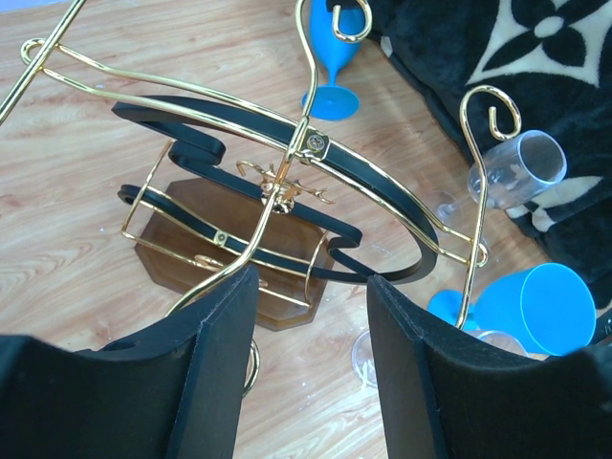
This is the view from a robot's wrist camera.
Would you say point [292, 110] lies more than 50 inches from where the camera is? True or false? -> false
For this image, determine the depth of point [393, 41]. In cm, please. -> 53.1 centimetres
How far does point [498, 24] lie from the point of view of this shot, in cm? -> 40.6 centimetres
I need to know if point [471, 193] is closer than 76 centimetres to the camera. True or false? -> true
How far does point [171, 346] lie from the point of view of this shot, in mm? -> 72 millimetres
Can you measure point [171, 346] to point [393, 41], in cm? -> 56.5 centimetres
